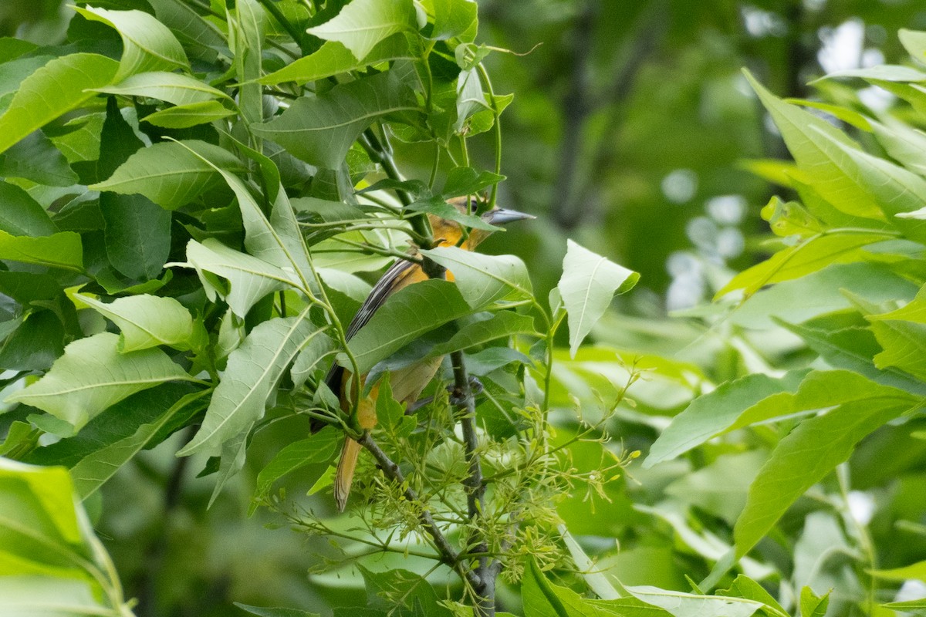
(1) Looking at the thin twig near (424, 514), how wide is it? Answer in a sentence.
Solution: The breadth of the thin twig near (424, 514) is about 0.2 inches.
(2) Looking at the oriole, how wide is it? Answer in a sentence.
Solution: The breadth of the oriole is about 2.1 inches.
